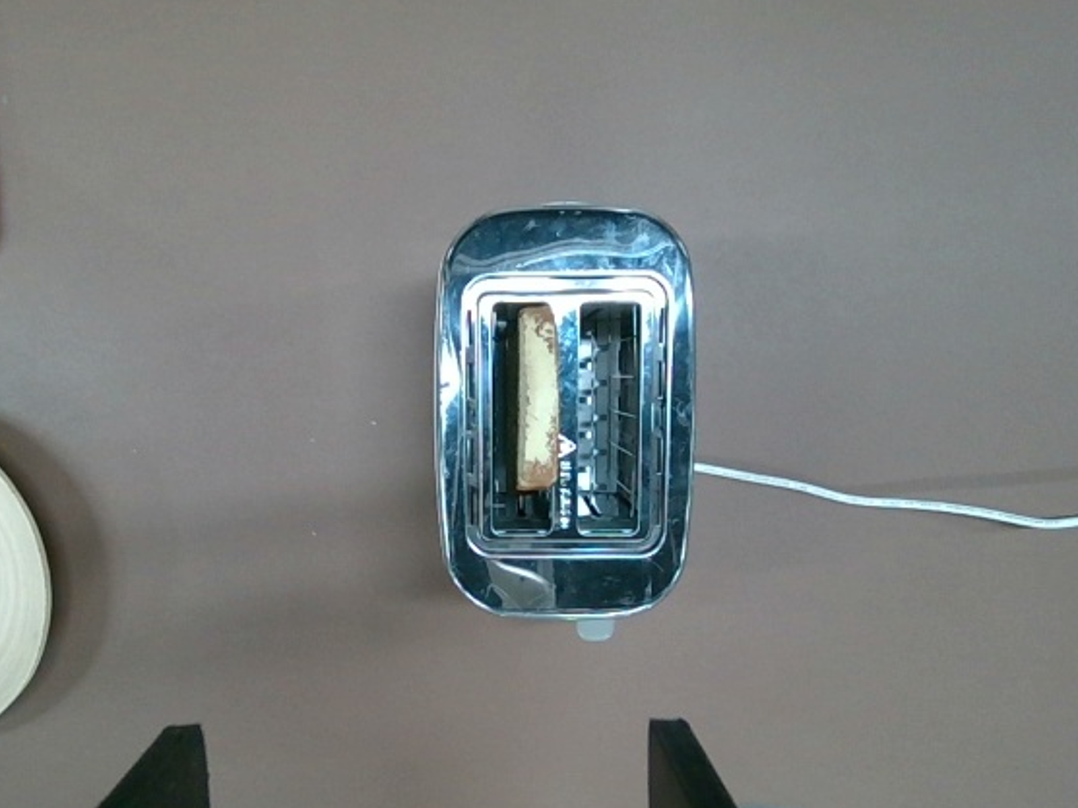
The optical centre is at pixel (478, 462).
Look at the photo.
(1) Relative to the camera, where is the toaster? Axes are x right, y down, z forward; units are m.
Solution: (0.053, -0.020, 0.449)
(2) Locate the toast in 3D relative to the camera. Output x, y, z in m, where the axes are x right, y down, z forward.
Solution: (0.031, -0.035, 0.416)
